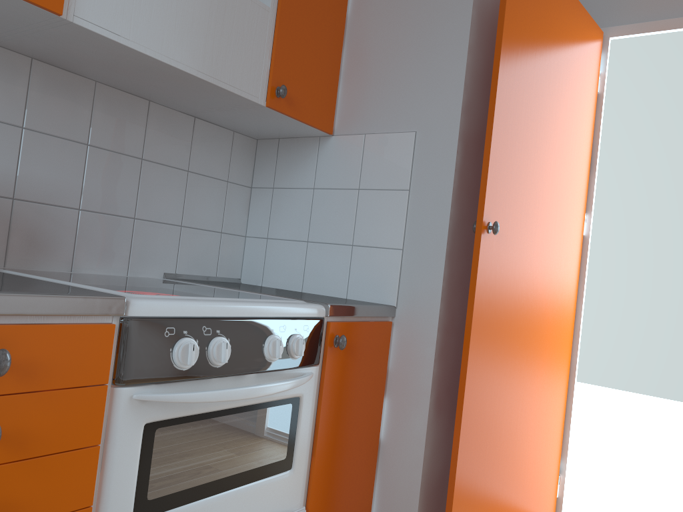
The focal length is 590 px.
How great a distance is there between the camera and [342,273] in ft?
6.42

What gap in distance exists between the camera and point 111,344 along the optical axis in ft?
3.35

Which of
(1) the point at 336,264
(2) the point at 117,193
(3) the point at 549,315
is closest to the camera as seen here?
(2) the point at 117,193

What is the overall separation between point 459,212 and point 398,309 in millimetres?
351

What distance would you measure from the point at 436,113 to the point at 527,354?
2.84ft

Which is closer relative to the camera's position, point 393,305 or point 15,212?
point 15,212

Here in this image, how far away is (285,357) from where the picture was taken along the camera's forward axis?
1.39m

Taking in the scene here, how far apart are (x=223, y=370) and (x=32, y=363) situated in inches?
15.8

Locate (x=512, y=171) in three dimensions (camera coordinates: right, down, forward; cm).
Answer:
(58, -24, 181)

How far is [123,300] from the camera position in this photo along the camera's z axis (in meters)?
1.03

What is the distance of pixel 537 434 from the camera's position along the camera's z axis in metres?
2.12

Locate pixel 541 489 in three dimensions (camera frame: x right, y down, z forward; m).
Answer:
(0.80, 0.88, 2.18)

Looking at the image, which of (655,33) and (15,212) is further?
(655,33)

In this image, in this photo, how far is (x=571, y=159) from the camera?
219 centimetres

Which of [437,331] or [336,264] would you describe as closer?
[437,331]

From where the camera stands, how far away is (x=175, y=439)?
1.16 metres

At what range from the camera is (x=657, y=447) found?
868 cm

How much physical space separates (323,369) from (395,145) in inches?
30.2

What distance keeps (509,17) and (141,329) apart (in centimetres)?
137

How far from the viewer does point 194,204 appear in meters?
2.02

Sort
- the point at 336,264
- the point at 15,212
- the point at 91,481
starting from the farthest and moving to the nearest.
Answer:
the point at 336,264, the point at 15,212, the point at 91,481

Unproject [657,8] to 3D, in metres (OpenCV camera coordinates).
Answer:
(1.31, -0.95, 2.32)

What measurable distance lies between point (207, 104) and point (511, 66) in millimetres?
924
